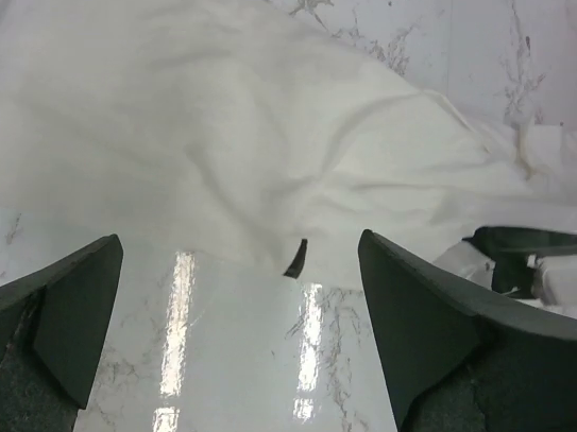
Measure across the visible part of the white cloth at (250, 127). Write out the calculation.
Actual size ~ 17.3 cm
Edge pixels: (220, 256), (278, 12)
Size in pixels = sqrt((278 - 220)**2 + (256 - 12)**2) = 251 px
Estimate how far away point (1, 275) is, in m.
0.212
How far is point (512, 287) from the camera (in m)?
0.313
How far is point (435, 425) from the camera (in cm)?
9.1
